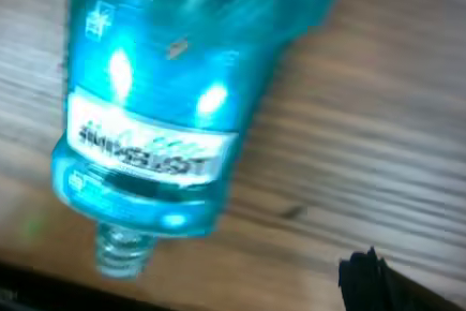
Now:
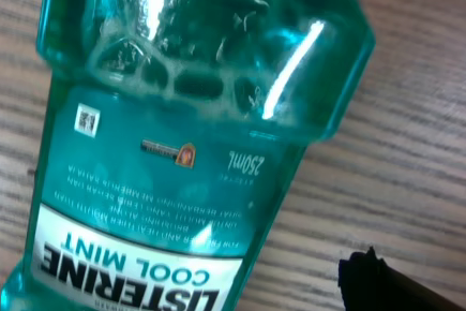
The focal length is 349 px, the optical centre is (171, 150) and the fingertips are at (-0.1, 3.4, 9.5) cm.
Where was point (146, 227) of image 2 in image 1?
[150, 107]
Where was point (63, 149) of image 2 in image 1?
[82, 47]
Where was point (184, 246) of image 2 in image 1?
[184, 121]
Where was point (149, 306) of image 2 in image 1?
[156, 167]
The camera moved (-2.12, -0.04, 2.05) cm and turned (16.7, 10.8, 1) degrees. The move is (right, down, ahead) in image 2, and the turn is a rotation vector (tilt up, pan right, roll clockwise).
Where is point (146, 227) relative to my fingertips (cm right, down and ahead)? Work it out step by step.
Same point in image 1: (150, 107)
Lens distortion: small
With the camera's turn undone = (150, 107) rotated by (-16.7, -10.8, -1) degrees = (82, 211)
Parallax in x = 82 − 146 = -64 px
Pixels from centre = 82 − 171 = -89 px
Depth = (focal length × move right − pixels from centre × move ahead) / parallax = (349 × (-2.12) − (-89) × 2.05) / (-64) = (-739.88 − (-182.45)) / (-64) = -557.43 / (-64) = 8.7 cm
Right of the camera = (x − centre x) × depth / focal length = (146 − 171) × 8.7 / 349 = -0.6 cm
Down from the camera = (y − centre y) × depth / focal length = (227 − 150) × 8.7 / 349 = 1.9 cm
Offset = (right, down, depth) − fingertips = (-0.6, 1.9, 8.7) − (-0.1, 3.4, 9.5) = (-0.5, -1.5, -0.8) cm
Would closing now pinch that exact spot? maybe
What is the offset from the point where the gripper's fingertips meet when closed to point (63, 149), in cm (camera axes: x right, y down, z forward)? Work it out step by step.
Same point in image 1: (82, 47)
Lens distortion: small
With the camera's turn undone = (82, 47) rotated by (-16.7, -10.8, -1) degrees = (12, 151)
Parallax in x = 12 − 63 = -51 px
Pixels from centre = 12 − 171 = -159 px
Depth = (focal length × move right − pixels from centre × move ahead) / parallax = (349 × (-2.12) − (-159) × 2.05) / (-51) = (-739.88 − (-325.95)) / (-51) = -413.93 / (-51) = 8.1 cm
Right of the camera = (x − centre x) × depth / focal length = (63 − 171) × 8.1 / 349 = -2.5 cm
Down from the camera = (y − centre y) × depth / focal length = (149 − 150) × 8.1 / 349 = 0.0 cm
Offset = (right, down, depth) − fingertips = (-2.5, 0.0, 8.1) − (-0.1, 3.4, 9.5) = (-2.4, -3.4, -1.4) cm
Would closing now pinch that exact spot? no
